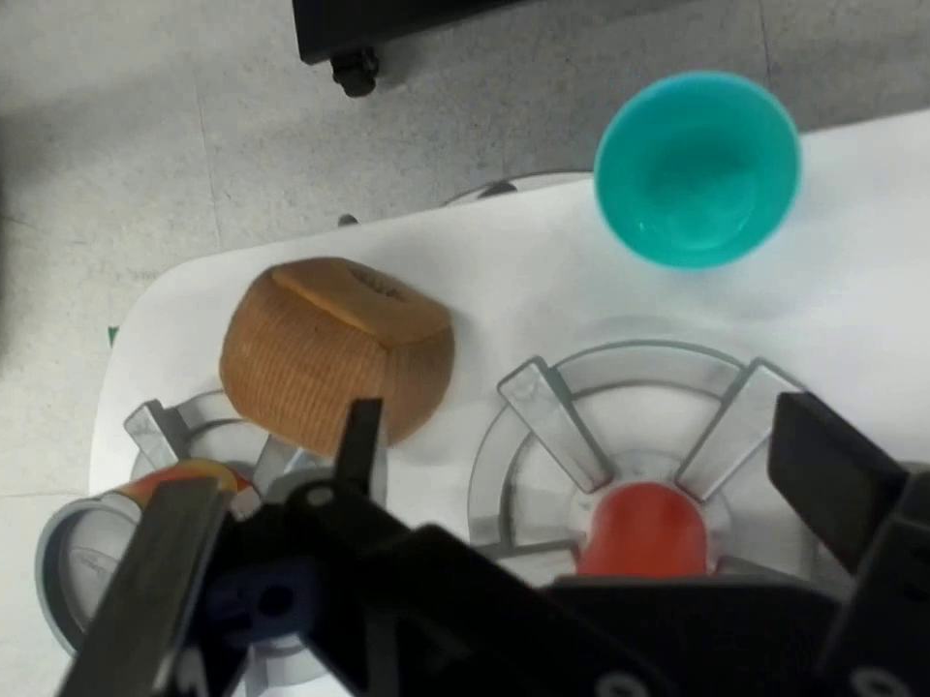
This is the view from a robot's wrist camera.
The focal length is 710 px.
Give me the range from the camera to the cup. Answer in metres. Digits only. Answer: 0.203
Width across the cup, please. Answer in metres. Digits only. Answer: 0.049
